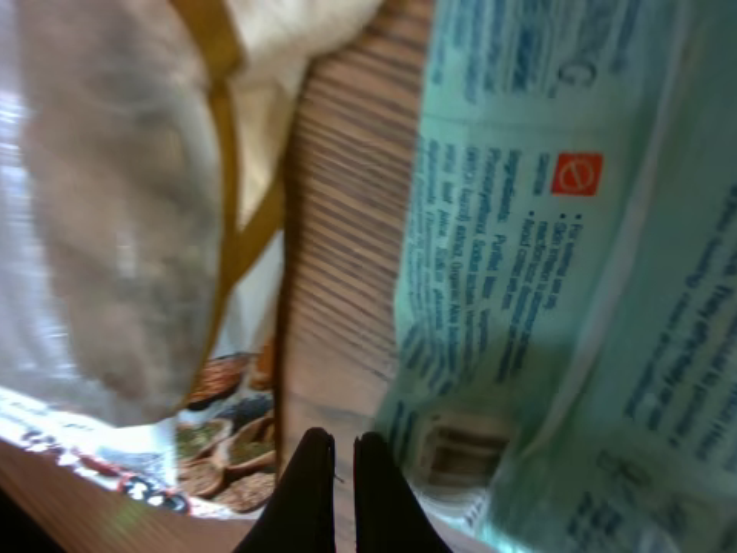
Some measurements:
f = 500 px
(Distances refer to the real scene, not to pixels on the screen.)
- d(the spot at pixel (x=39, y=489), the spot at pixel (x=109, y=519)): 57mm
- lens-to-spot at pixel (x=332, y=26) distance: 77mm
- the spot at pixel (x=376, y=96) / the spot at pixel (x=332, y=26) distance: 19mm
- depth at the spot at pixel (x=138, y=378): 97mm
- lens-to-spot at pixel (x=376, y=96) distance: 94mm
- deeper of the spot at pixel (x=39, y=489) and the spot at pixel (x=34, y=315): The spot at pixel (x=39, y=489)
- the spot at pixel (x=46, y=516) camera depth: 245mm
